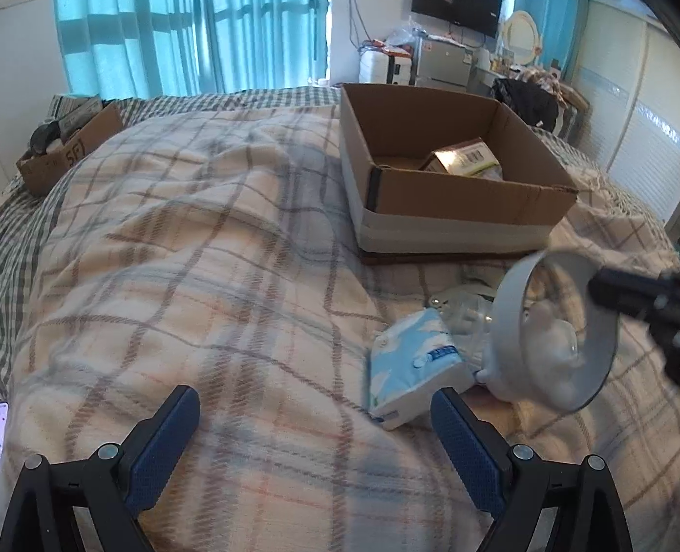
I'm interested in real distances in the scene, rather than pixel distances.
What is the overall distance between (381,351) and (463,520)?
10.7cm

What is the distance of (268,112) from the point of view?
45.6 centimetres

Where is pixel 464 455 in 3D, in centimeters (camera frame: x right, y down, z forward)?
(4.1, 5.5, 7.7)

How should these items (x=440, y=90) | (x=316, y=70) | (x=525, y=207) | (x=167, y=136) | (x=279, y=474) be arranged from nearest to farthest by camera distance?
(x=279, y=474)
(x=525, y=207)
(x=440, y=90)
(x=167, y=136)
(x=316, y=70)

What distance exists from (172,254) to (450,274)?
243 millimetres

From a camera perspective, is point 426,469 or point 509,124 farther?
point 509,124

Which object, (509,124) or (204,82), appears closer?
(509,124)

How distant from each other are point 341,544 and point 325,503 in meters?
0.018

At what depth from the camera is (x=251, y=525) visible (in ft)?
0.231

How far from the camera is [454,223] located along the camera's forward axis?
0.780 feet

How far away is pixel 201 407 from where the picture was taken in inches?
4.03

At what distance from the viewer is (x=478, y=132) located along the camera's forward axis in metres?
0.356

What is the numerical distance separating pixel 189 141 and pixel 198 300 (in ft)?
1.040

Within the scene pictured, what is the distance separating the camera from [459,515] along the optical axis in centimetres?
9.9

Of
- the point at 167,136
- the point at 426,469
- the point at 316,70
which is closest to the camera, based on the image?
the point at 426,469

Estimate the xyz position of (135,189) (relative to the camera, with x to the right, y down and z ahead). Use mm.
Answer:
(-206, -95, 247)

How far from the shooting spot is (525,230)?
9.91 inches

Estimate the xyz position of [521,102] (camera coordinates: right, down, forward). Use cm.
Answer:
(90.4, -87.4, 109.7)

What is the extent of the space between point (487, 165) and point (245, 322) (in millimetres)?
229

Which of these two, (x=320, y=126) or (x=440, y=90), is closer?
(x=440, y=90)

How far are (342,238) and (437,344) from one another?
169 mm

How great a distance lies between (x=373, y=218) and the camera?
0.233 meters

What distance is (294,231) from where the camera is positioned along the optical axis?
0.259m
